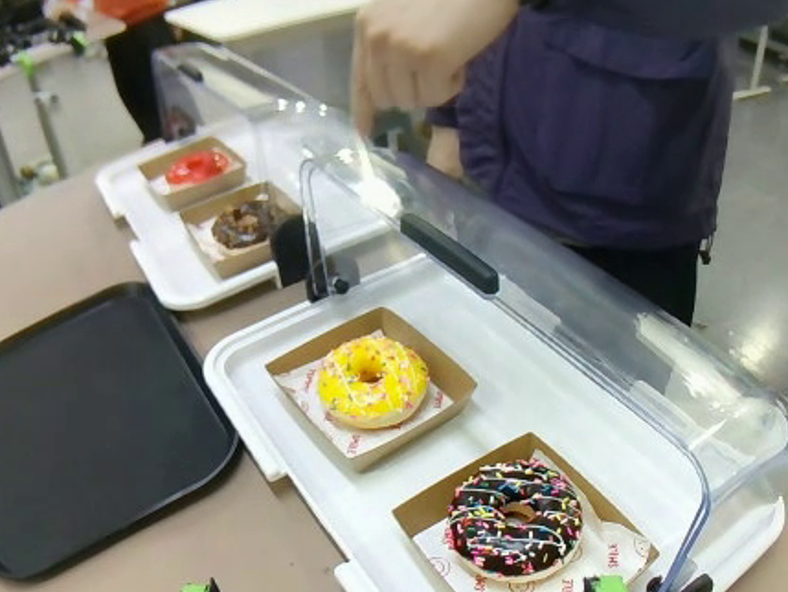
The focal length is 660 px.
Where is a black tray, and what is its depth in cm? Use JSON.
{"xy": [90, 421], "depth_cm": 57.2}
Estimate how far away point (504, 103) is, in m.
0.765
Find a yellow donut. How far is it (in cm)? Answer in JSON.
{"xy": [373, 379], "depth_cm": 57.8}
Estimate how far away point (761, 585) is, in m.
0.441
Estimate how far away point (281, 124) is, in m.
0.619
